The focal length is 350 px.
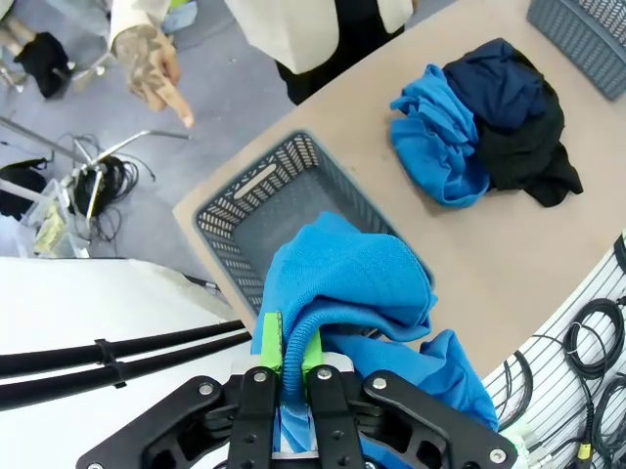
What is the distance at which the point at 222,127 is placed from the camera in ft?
5.543

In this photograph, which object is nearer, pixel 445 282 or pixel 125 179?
pixel 445 282

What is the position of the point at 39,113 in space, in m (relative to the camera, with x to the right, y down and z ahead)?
(-2.141, -0.957, 2.081)

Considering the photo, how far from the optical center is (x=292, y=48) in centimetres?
65.1

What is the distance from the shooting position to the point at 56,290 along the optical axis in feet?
3.114

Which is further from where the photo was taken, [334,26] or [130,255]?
[130,255]

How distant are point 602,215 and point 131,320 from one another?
1.314 metres

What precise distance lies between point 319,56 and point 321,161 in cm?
31.0

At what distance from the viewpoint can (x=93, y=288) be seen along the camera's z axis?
3.697ft

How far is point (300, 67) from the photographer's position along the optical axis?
0.715 meters

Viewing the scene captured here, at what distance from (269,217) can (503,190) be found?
0.402 meters

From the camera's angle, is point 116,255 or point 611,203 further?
point 116,255

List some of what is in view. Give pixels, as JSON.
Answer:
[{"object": "bright blue garment", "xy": [352, 283]}]

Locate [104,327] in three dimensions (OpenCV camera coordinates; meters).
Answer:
(-0.629, 0.279, 0.924)

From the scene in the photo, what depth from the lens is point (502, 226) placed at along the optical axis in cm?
54.7

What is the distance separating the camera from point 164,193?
67.02 inches

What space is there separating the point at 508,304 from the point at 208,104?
1689mm

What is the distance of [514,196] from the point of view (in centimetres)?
54.9
